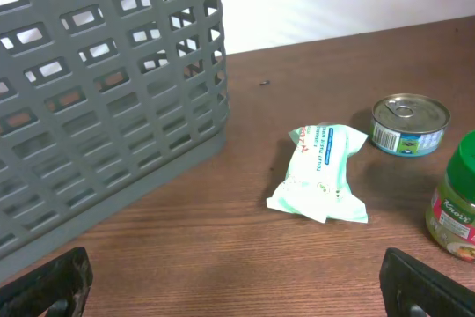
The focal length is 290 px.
If this photo were mirrored top-to-bottom, would the pale green packet located at <313, 195> appear on the right or left of the green-lidded jar?
Left.

If the pale green packet located at <313, 195> were pushed toward the left edge of the photo, would it get horizontally farther from the green-lidded jar?
Yes.

